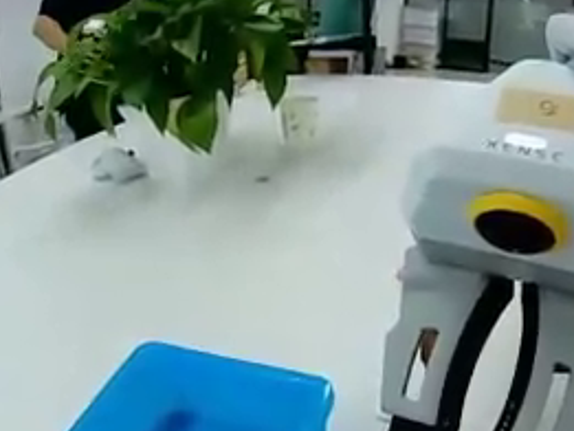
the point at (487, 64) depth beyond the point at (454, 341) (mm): 5535
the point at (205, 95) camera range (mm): 579
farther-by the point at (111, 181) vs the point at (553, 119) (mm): 648
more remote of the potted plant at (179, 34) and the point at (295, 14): point at (295, 14)
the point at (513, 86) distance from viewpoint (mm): 116
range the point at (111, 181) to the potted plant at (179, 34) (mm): 321
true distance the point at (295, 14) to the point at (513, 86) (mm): 577
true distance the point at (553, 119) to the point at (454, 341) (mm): 85
